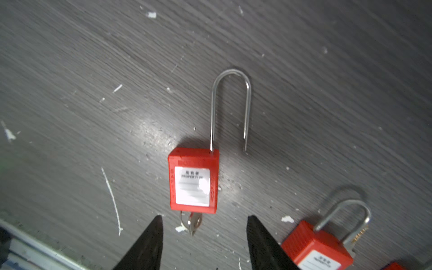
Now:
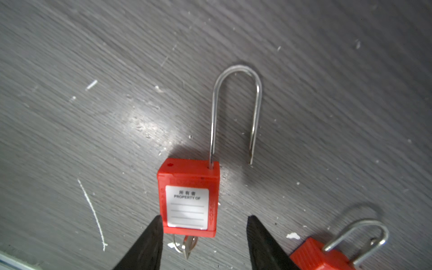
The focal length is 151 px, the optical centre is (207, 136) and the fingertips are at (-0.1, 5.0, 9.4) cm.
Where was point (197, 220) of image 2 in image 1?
[200, 198]
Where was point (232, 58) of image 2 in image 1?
[226, 64]
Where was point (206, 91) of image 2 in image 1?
[207, 90]
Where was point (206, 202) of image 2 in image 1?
[208, 181]
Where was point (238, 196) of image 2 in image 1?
[236, 181]
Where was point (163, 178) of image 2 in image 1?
[172, 160]
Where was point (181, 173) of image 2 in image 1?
[187, 156]
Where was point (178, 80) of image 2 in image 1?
[184, 83]
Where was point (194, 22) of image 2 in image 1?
[196, 38]
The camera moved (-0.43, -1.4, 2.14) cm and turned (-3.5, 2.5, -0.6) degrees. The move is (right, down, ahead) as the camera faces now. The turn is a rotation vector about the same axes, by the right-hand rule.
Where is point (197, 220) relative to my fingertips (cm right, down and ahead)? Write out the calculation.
Match in image 1: (200, 198)
Lens distortion: small
With the camera's turn undone = (200, 198) rotated by (3.5, -2.5, 0.6) degrees = (193, 188)
Disparity in y = 188 − 220 = -32 px
Pixels from centre = 188 − 136 = 52 px
Depth = (focal length × move down − pixels from centre × move ahead) / disparity = (151 × (-1.4) − 52 × 2.14) / (-32) = (-211.4 − 111.28) / (-32) = -322.68 / (-32) = 10.1 cm
Right of the camera ≈ -0.6 cm
Down from the camera ≈ 5.3 cm
Offset = (right, down, depth) − fingertips = (-0.6, 5.3, 10.1) − (-0.1, 5.0, 9.4) = (-0.5, 0.3, 0.7) cm
Between the fingers? yes
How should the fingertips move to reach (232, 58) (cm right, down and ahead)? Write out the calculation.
Match in image 1: (226, 64)
Lens distortion: small
With the camera's turn undone = (226, 64) rotated by (3.5, -2.5, 0.6) degrees = (221, 53)
Disparity in x = 221 − 232 = -11 px
Pixels from centre = 221 − 207 = 14 px
Depth = (focal length × move right − pixels from centre × move ahead) / disparity = (151 × (-0.43) − 14 × 2.14) / (-11) = (-64.93 − 29.96) / (-11) = -94.89 / (-11) = 8.6 cm
Right of the camera ≈ 1.4 cm
Down from the camera ≈ -4.2 cm
Offset = (right, down, depth) − fingertips = (1.4, -4.2, 8.6) − (-0.1, 5.0, 9.4) = (1.5, -9.2, -0.8) cm
Between the fingers? no
